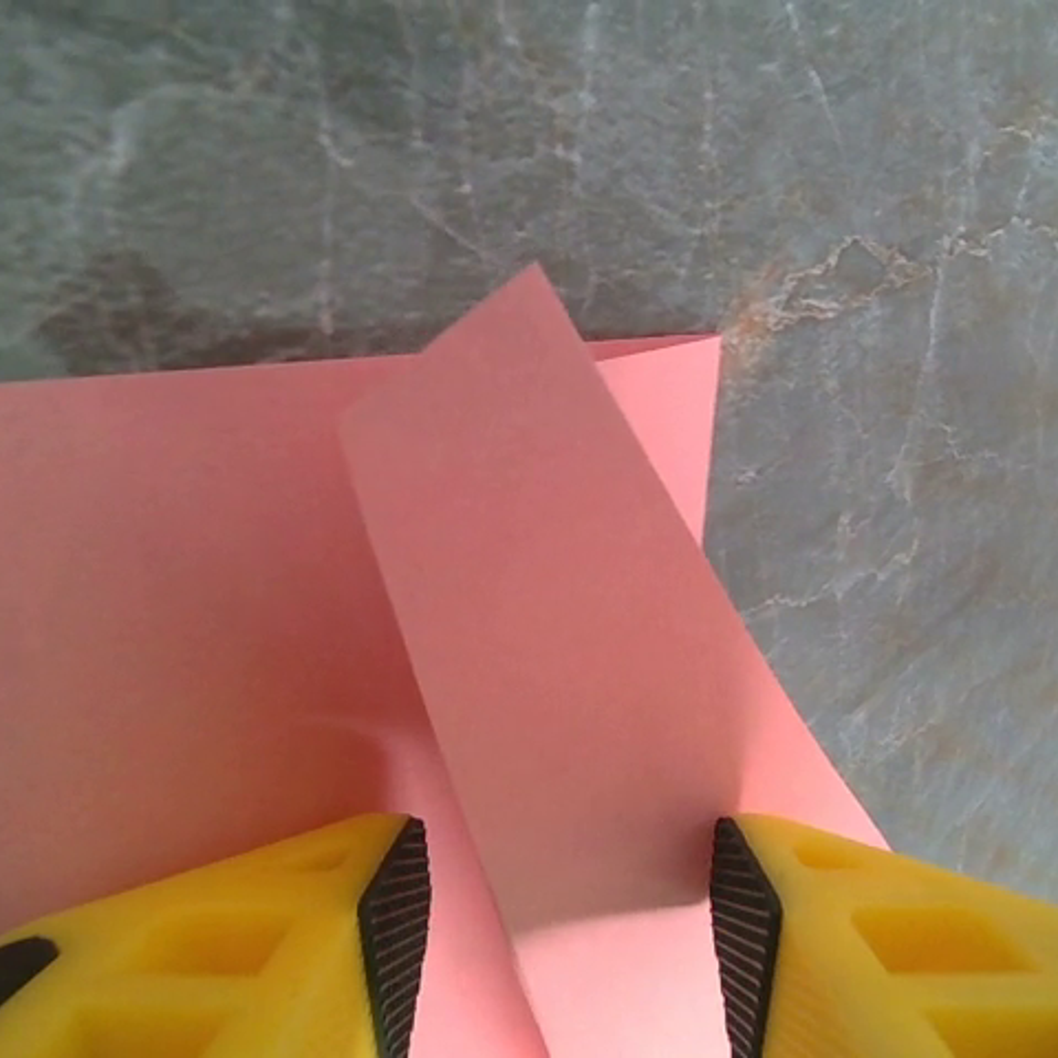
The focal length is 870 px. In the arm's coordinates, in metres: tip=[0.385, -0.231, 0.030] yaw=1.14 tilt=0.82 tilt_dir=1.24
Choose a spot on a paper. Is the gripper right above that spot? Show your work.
Paper: at (609, 715)
Where the gripper would land: (569, 852)
Offset right in the picture ≈ 0.002 m
Offset up in the picture ≈ 0.017 m
Picture right, in the arm's axes = (cos(yaw), sin(yaw)) = (cos(1.14), sin(1.14)) = (0.418, 0.909)
Picture up, in the arm's axes = (-sin(yaw), cos(yaw)) = (-0.909, 0.418)
Move = offset right × picture right + offset up × picture up = 0.002 × (0.418, 0.909) + 0.017 × (-0.909, 0.418) = (-0.015, 0.009) m
Target = tip + move = (0.385, -0.231) + (-0.015, 0.009) = (0.370, -0.222) m
Distance to move = √((-0.015)² + 0.009²) = 0.017 m
Lined up (within 0.02 m)? 0.017 < 0.02, so yes
